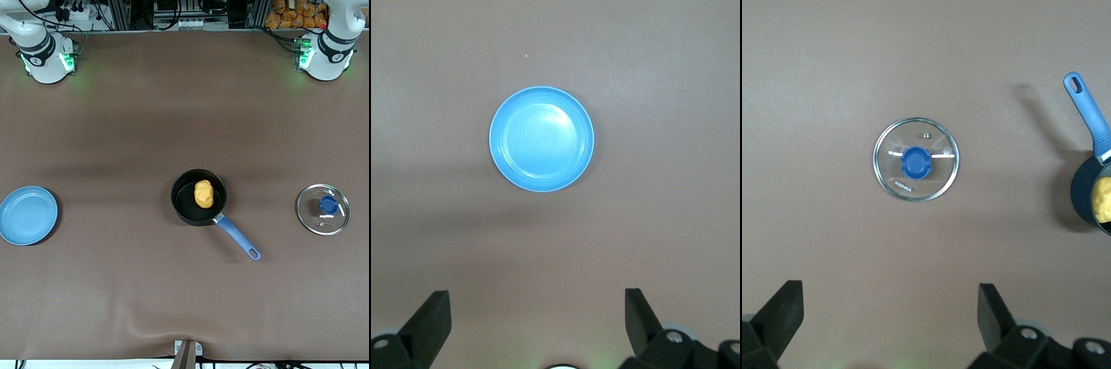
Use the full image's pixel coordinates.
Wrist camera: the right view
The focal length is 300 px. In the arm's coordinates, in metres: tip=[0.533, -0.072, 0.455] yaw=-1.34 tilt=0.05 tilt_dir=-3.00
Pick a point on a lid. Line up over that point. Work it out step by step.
Lid: pixel (915, 158)
Going straight down, the gripper lands at: (906, 187)
Gap right in the image ≈ 0.021 m
Gap up in the image ≈ 0.063 m
Image right, in the arm's axes = (cos(yaw), sin(yaw)) = (cos(-1.34), sin(-1.34)) = (0.229, -0.973)
Image up, in the arm's axes = (-sin(yaw), cos(yaw)) = (0.973, 0.229)
Move = gap right × image right + gap up × image up = 0.021 × (0.229, -0.973) + 0.063 × (0.973, 0.229) = (0.066, -0.006) m
New position = tip + move = (0.533, -0.072) + (0.066, -0.006) = (0.599, -0.078) m
Distance to move = √(0.066² + (-0.006)²) = 0.066 m
Lined up before moving (within 0.02 m)? 0.066 ≥ 0.02, so no
